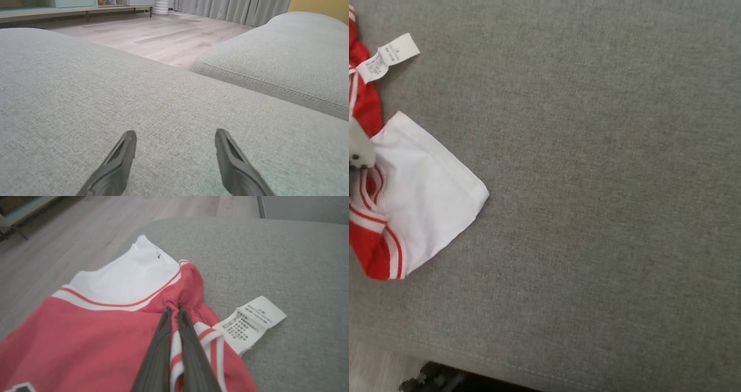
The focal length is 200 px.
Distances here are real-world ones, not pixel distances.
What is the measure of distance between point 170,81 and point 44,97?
12.3 centimetres

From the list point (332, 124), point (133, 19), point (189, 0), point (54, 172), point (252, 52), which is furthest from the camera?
point (189, 0)

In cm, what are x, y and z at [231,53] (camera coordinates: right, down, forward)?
(13.3, -10.1, 46.5)

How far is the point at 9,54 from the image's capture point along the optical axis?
0.252m

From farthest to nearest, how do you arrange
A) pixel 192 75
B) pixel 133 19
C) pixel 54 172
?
pixel 133 19, pixel 192 75, pixel 54 172

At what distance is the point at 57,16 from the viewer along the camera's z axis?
7.309ft

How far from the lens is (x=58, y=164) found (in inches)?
4.12

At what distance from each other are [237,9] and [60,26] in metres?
2.551

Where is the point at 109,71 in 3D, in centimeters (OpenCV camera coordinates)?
(-7.5, -3.0, 23.2)

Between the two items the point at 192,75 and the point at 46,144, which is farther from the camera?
the point at 192,75

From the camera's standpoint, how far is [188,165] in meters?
0.113

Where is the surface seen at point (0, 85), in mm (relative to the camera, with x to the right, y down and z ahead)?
(-160, -12, 177)

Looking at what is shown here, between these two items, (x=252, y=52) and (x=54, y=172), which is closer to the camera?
(x=54, y=172)

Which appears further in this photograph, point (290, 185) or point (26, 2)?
point (26, 2)

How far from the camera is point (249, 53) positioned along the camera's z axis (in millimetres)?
463

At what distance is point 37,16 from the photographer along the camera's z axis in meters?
2.012

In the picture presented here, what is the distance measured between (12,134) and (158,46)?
5.379ft

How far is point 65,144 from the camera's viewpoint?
118 millimetres

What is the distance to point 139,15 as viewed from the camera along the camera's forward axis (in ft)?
9.761

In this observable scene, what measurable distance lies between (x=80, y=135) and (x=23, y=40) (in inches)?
11.26

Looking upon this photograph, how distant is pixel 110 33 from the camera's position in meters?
1.943

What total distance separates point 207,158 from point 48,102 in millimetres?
135

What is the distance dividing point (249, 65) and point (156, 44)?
1.421 m
